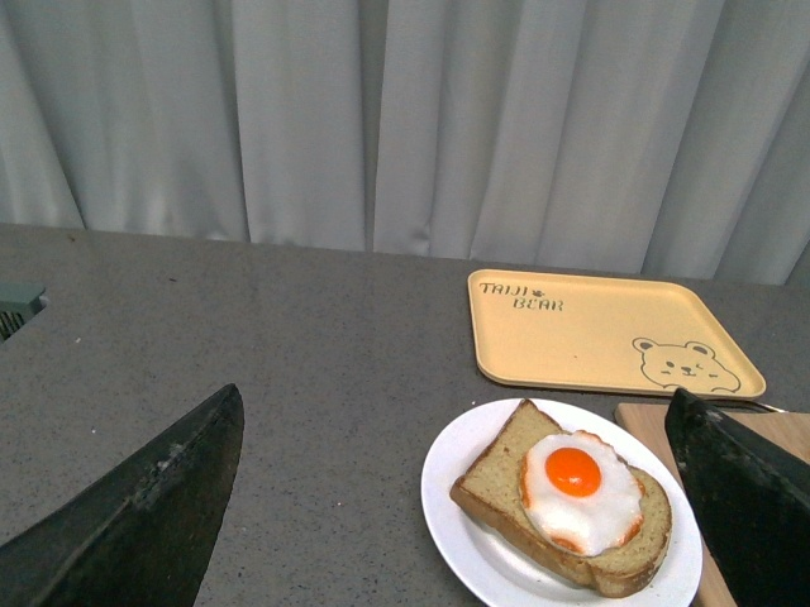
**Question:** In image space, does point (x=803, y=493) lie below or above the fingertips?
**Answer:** In the picture, point (x=803, y=493) is below the fingertips.

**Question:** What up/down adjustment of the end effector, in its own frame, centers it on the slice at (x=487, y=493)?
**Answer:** The slice at (x=487, y=493) is 21.6 cm down.

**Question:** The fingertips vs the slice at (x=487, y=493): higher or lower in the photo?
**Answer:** The fingertips are higher in the photo.

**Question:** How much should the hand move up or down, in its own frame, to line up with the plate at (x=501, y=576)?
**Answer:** The up/down move of the end effector in its own frame that lines it up with the plate at (x=501, y=576) is 24.9 cm down.

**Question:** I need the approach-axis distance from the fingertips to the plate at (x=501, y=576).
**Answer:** I'd say 12.0 cm.

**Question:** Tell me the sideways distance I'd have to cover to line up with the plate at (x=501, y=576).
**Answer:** For the plate at (x=501, y=576): 5.4 cm to the right.

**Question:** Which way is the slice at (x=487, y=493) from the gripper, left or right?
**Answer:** Right!

